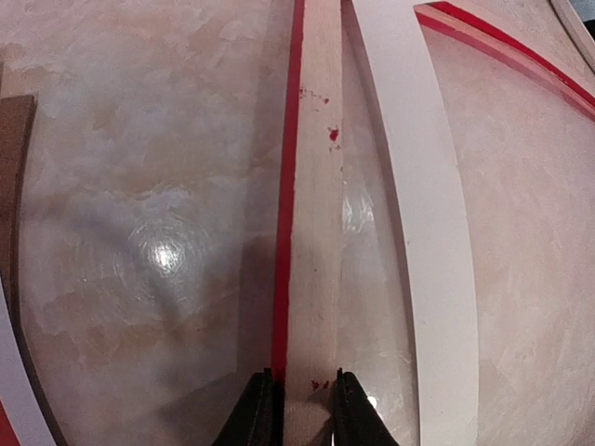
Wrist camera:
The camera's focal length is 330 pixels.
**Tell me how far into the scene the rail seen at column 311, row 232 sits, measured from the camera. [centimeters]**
9.3 centimeters from the camera.

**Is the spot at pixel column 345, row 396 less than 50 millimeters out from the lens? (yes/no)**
no

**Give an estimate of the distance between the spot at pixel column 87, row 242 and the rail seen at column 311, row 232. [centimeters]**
That's roughly 7.3 centimeters.

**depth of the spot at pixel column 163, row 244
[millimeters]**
That's 100 millimeters.

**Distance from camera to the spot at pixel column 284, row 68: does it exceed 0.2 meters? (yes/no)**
no

